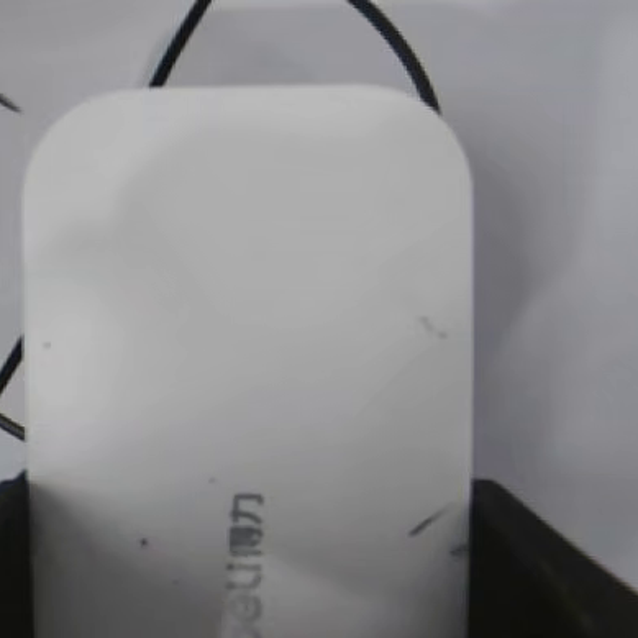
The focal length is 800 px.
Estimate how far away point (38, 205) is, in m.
0.106
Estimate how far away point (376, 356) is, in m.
0.106
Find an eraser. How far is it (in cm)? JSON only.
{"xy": [250, 361], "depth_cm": 10.7}
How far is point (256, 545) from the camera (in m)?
0.109
